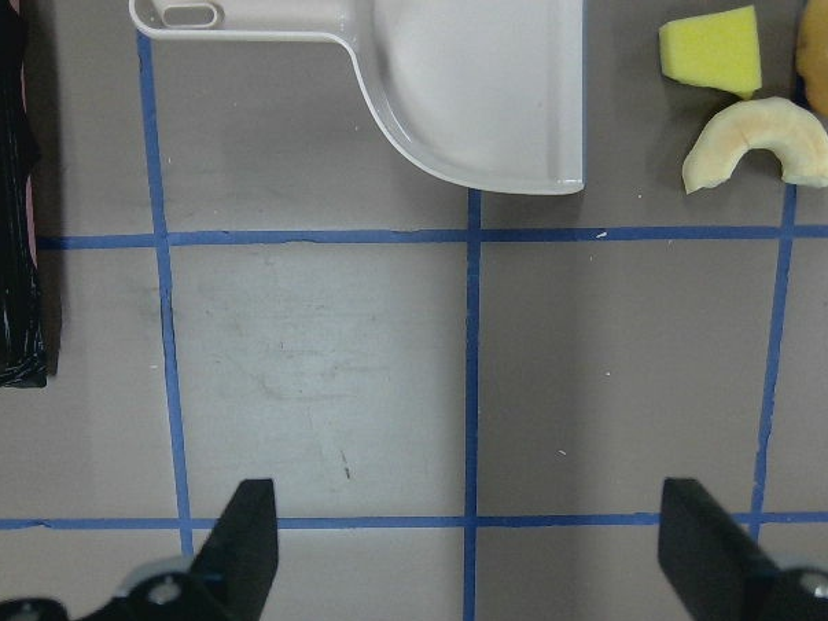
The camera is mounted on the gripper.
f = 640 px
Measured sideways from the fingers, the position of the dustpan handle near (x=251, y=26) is 12 cm to the left.
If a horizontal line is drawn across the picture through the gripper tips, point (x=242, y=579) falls below it.
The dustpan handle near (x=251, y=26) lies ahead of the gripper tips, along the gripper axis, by 27 cm.
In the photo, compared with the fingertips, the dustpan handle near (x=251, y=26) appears higher.
